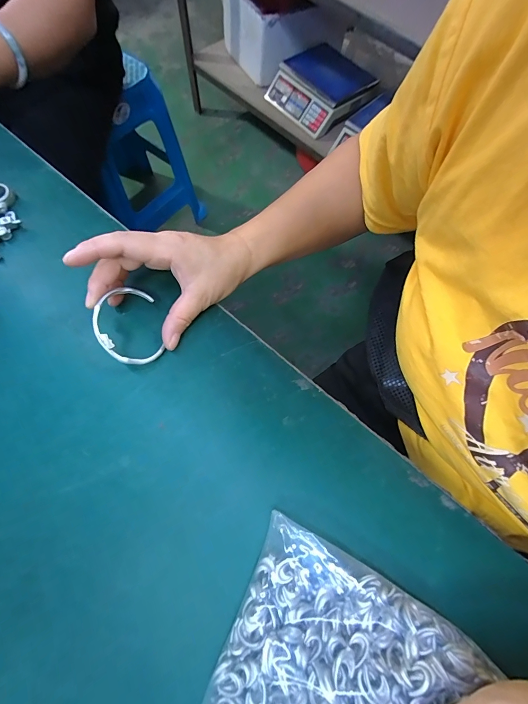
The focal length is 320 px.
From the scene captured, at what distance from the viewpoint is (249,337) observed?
0.954 feet

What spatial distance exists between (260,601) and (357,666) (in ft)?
0.212

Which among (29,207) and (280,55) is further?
(280,55)

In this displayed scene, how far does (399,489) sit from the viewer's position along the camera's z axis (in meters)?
0.252

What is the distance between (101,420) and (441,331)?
0.855 feet

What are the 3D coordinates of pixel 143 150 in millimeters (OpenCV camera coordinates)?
(-430, -716, 1145)

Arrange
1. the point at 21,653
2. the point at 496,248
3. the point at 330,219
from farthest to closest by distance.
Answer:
the point at 330,219 → the point at 21,653 → the point at 496,248

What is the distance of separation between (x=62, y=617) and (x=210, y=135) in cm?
154.8

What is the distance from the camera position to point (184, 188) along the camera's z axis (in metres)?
1.044

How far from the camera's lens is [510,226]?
6.25 inches

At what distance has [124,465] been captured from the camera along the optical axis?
0.248 m

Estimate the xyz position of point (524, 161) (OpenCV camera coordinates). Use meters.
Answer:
(0.119, -0.087, 0.147)

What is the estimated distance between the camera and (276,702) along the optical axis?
18.5 centimetres

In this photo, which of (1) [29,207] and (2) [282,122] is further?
(2) [282,122]

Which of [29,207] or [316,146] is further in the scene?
[316,146]

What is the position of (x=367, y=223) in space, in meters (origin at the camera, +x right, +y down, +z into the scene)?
(0.101, -0.125, 0.313)

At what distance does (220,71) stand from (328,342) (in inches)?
40.46

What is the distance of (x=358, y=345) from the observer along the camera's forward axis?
44.1 cm

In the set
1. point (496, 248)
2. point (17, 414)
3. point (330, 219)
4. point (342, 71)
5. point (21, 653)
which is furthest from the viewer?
point (342, 71)

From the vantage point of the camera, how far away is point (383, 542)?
23.9 cm

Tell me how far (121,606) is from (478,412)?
268mm

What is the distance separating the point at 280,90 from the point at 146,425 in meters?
1.239

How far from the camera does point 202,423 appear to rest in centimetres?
26.4
